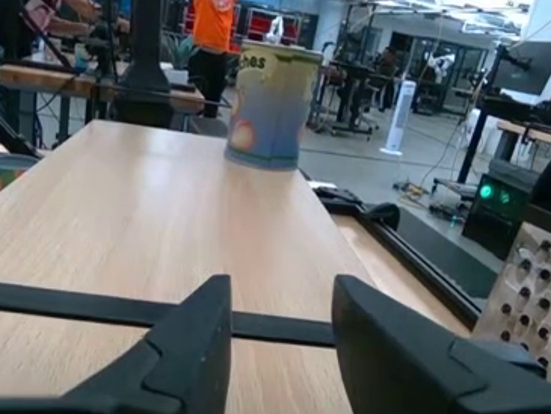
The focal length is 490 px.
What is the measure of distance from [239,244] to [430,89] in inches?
186.79

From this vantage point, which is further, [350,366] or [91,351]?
[91,351]

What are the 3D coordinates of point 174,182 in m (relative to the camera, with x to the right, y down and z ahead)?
(-0.072, -0.017, 0.342)

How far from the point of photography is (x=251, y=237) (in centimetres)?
27.3

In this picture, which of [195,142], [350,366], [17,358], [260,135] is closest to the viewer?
[350,366]

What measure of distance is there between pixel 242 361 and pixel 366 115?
15.922 feet

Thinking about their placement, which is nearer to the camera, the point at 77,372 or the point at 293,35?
the point at 77,372

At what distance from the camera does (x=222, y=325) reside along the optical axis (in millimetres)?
82

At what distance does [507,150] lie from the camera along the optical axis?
141.76 inches

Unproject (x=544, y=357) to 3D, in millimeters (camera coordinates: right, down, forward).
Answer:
(159, 90, 298)

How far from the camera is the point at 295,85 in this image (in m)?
0.401

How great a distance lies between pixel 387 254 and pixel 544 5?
169.76 inches

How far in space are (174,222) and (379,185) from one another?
10.973 feet

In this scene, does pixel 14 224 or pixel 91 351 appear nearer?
pixel 91 351

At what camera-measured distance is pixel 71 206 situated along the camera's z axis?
0.851ft

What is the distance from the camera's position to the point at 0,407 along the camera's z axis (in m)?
0.031

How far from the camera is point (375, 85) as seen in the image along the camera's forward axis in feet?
15.341

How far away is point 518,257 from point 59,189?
0.287m

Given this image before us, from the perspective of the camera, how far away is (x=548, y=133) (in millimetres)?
3281

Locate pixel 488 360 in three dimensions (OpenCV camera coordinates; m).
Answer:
(0.030, 0.021, 0.070)

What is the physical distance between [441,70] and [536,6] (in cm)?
83.9

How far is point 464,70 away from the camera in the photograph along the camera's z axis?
178.29 inches

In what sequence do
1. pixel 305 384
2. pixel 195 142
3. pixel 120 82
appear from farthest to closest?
pixel 120 82, pixel 195 142, pixel 305 384
